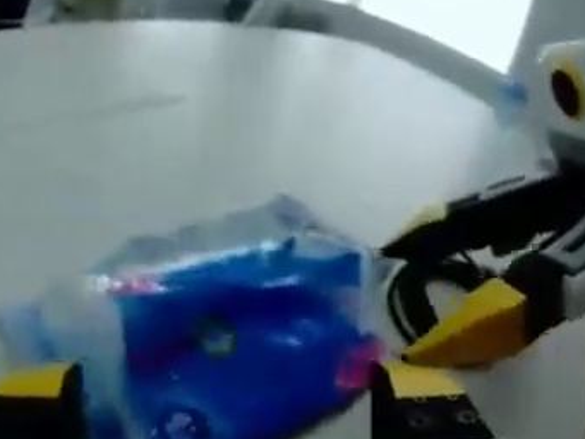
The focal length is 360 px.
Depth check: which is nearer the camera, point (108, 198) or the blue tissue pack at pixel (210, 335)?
The blue tissue pack at pixel (210, 335).
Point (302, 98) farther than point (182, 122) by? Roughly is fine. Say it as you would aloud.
Nineteen centimetres.
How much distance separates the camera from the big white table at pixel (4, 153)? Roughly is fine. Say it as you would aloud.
Twenty-four centimetres.
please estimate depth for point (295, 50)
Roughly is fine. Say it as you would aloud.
Ninety-seven centimetres.
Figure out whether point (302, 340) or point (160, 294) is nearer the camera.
Point (160, 294).
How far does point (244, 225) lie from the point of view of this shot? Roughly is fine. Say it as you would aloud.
Twenty-five centimetres.
